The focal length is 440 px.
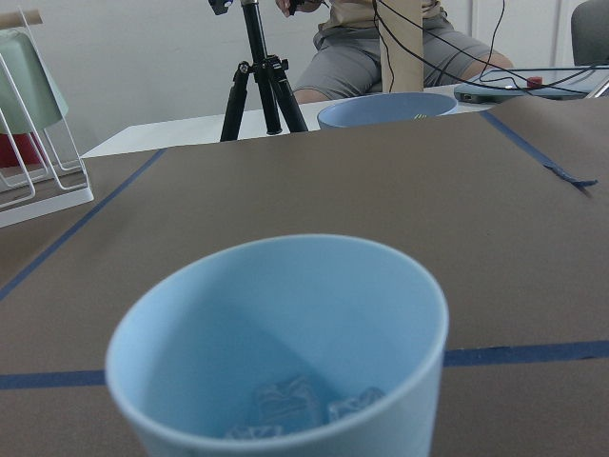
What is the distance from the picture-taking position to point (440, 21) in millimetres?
1389

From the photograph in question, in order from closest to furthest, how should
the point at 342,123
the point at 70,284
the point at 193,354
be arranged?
the point at 193,354 → the point at 70,284 → the point at 342,123

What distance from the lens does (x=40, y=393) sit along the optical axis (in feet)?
0.691

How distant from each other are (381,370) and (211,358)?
5.1 cm

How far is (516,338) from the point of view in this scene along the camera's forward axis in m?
0.200

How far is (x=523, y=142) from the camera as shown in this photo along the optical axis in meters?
0.416

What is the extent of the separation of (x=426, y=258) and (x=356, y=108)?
0.482 m

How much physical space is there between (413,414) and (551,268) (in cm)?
16.9

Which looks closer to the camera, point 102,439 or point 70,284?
point 102,439

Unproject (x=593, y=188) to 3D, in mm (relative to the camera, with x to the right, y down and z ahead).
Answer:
(208, -31, 317)

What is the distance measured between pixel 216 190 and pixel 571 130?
34.6 centimetres

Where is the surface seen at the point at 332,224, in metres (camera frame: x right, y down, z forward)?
(0.020, -0.005, 0.324)

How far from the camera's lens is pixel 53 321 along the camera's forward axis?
0.263 meters

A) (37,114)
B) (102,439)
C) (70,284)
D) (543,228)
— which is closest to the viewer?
(102,439)

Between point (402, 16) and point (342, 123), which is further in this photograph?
point (402, 16)

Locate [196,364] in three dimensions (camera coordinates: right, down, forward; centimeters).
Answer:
(-3.2, 3.9, 13.0)

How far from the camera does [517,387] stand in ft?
0.580

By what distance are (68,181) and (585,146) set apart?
0.520 metres

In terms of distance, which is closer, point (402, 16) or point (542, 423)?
point (542, 423)

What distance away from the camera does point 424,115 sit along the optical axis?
0.685m

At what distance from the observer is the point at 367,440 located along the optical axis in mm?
102

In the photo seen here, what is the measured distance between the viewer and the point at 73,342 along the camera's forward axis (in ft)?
0.794

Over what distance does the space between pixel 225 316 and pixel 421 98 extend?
2.070 ft
